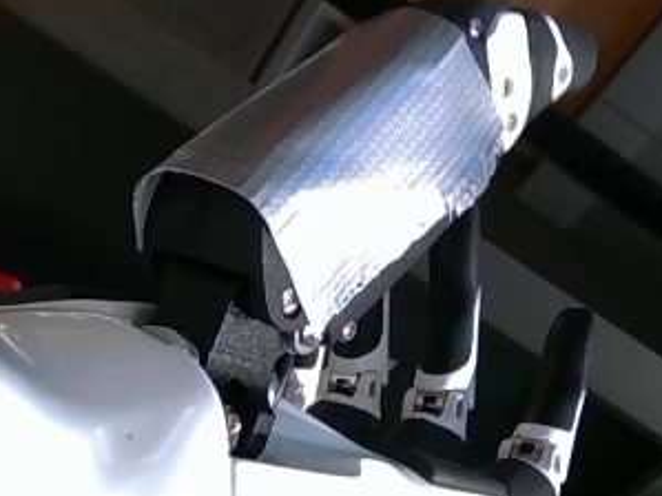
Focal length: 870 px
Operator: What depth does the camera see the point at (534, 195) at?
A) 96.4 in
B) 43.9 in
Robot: A
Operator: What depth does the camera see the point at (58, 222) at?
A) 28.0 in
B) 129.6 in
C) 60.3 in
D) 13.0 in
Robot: B
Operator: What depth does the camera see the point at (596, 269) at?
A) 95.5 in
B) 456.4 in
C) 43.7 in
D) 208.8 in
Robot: A
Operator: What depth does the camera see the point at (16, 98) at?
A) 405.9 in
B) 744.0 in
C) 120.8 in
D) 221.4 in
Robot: C
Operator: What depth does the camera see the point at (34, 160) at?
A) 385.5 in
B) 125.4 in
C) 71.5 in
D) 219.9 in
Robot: B
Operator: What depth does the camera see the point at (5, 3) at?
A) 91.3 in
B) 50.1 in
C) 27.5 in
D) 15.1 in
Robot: A
